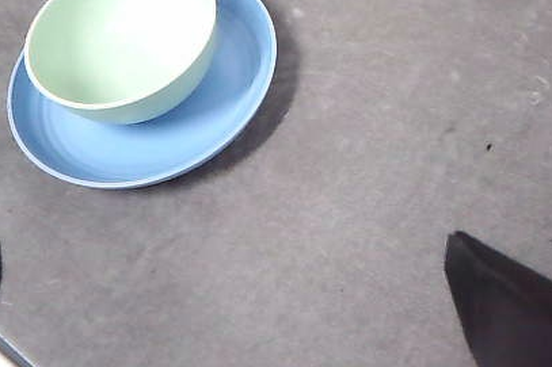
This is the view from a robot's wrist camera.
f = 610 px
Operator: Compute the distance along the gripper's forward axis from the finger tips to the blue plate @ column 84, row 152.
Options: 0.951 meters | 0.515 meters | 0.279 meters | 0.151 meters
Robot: 0.279 meters
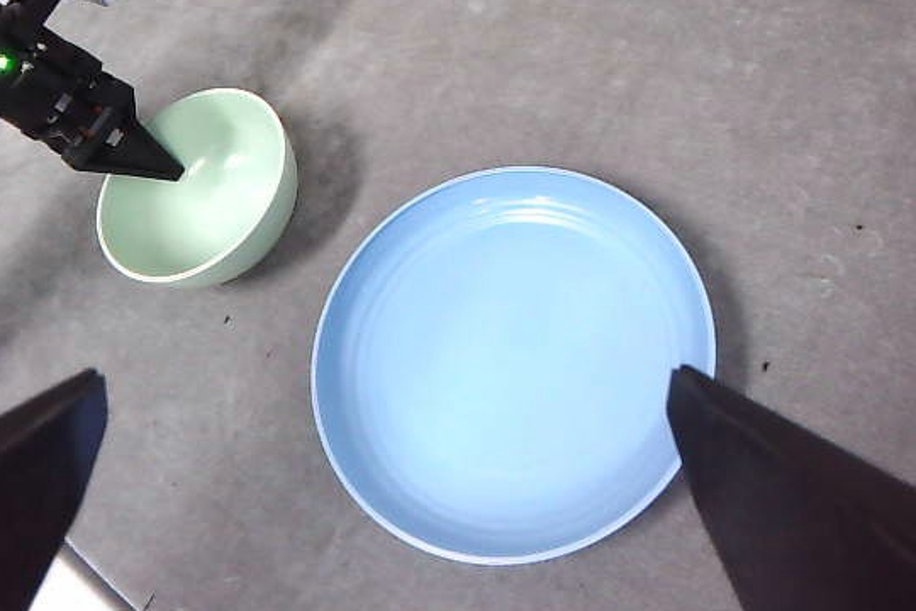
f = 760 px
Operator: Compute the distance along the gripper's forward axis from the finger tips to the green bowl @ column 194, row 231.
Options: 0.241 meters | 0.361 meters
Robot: 0.361 meters
